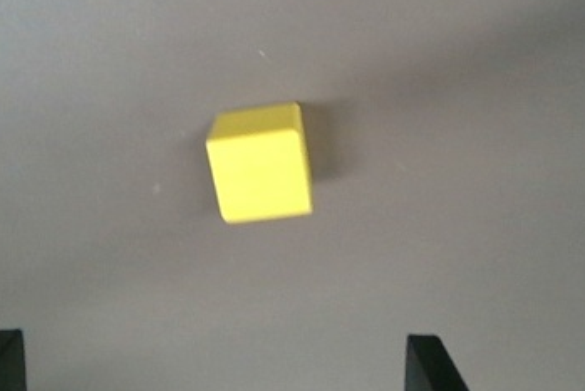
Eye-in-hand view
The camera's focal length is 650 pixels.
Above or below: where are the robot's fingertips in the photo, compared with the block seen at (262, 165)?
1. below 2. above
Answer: 1
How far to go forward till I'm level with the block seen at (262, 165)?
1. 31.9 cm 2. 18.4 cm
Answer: 2
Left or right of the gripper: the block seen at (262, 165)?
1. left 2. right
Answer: 2
